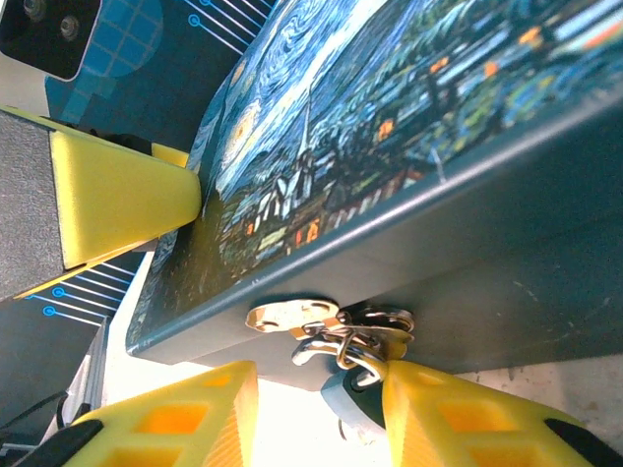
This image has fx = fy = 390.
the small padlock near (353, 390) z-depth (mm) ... 105
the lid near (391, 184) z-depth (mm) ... 46
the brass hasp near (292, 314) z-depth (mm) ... 68
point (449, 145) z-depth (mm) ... 40
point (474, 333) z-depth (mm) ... 81
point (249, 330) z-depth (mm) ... 81
